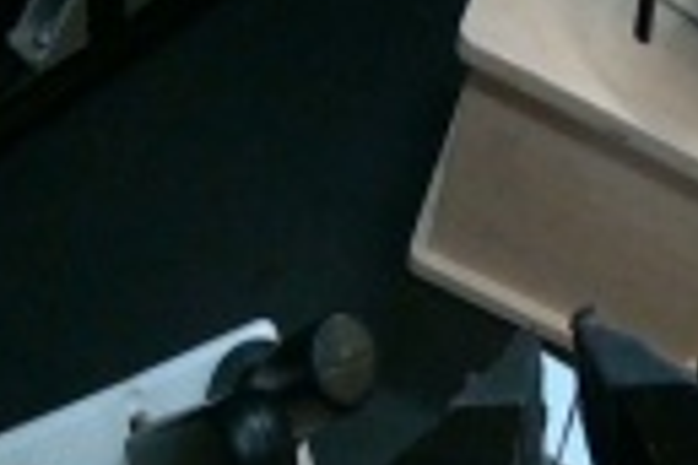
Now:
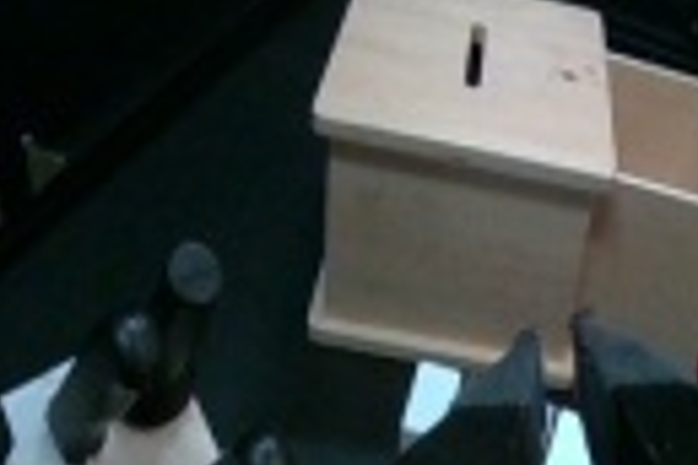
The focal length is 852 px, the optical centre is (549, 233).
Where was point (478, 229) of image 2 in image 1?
[622, 212]
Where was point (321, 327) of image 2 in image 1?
[424, 260]
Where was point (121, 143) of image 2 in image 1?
out of view
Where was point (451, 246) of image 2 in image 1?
[587, 219]
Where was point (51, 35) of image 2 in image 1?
out of view
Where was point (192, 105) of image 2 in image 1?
out of view
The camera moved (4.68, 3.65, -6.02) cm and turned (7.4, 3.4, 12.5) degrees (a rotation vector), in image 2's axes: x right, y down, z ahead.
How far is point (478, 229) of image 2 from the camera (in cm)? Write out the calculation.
Same point in image 1: (622, 212)
Lens distortion: small
With the camera's turn undone = (622, 212) rotated by (-7.4, -3.4, -12.5) degrees = (578, 312)
Disparity in x = 578 - 478 = 100 px
Pixels from centre = 578 - 549 = 29 px
Depth = (focal length * move right - pixels from centre * move ahead) / disparity = (852 * 4.68 - 29 * (-6.02)) / 100 = (3987.36 - (-174.58)) / 100 = 4161.94 / 100 = 41.6 cm
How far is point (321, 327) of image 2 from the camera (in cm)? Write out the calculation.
Same point in image 1: (424, 260)
Lens distortion: small, but non-square pixels can throw off triangulation
Depth ≈ 44.0 cm
